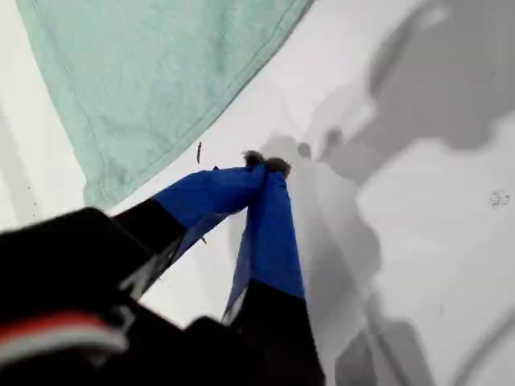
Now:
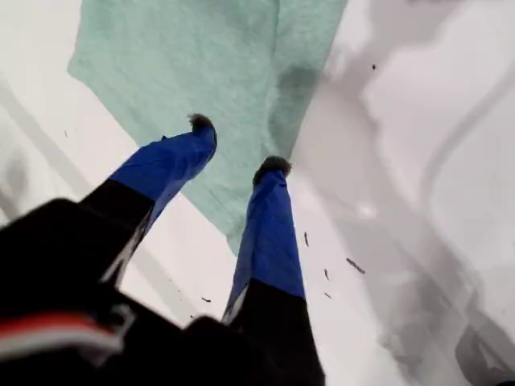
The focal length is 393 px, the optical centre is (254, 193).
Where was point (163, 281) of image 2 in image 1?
[26, 185]
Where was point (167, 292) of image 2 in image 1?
[28, 201]
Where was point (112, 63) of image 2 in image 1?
out of view
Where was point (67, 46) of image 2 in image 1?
out of view
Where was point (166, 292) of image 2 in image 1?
[27, 201]
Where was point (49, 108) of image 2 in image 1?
out of view
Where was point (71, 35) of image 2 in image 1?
out of view
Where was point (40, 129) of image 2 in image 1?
out of view
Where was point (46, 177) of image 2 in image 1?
out of view
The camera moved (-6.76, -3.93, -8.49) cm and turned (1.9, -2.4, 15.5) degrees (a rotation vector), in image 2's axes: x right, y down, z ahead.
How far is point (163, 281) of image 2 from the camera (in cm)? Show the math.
Same point in image 1: (26, 185)
Lens distortion: small
Corrected for the turn = (26, 185) rotated by (-1.9, 2.4, -15.5) degrees = (55, 256)
Parallax in x = 55 - 163 = -108 px
Pixels from centre = 55 - 254 = -199 px
Depth = (focal length × move right - pixels from centre × move ahead) / parallax = (393 × (-6.76) - (-199) × (-8.49)) / (-108) = (-2656.68 - 1689.51) / (-108) = -4346.19 / (-108) = 40.2 cm
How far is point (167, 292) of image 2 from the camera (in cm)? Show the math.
Same point in image 1: (28, 201)
Lens distortion: small
Corrected for the turn = (28, 201) rotated by (-1.9, 2.4, -15.5) degrees = (60, 270)
Parallax in x = 60 - 167 = -107 px
Pixels from centre = 60 - 254 = -194 px
Depth = (focal length × move right - pixels from centre × move ahead) / parallax = (393 × (-6.76) - (-194) × (-8.49)) / (-107) = (-2656.68 - 1647.06) / (-107) = -4303.74 / (-107) = 40.2 cm
